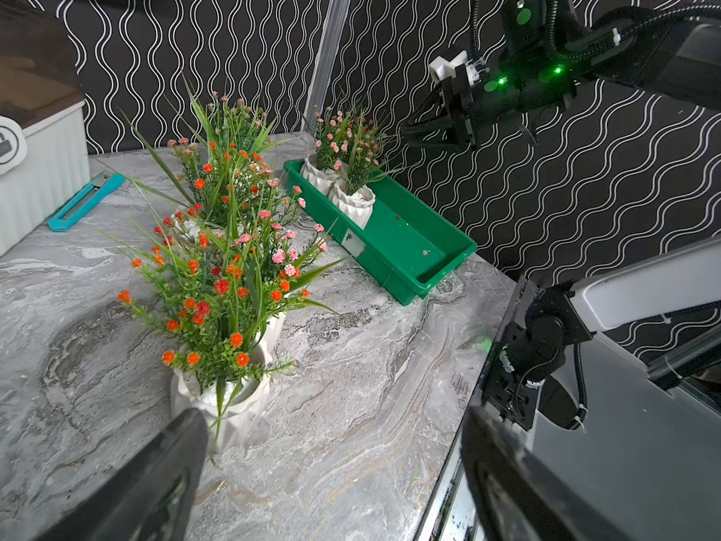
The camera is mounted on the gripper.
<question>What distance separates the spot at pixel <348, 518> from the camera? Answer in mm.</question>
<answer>About 298 millimeters</answer>
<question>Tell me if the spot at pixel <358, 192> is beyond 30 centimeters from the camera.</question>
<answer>Yes</answer>
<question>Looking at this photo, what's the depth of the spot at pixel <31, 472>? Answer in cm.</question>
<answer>About 22.5 centimeters</answer>
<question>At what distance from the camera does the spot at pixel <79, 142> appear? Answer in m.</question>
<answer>About 0.391 meters</answer>
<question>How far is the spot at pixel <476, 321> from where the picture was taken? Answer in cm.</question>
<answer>About 58.7 centimeters</answer>
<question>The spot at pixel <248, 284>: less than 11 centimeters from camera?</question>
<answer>No</answer>
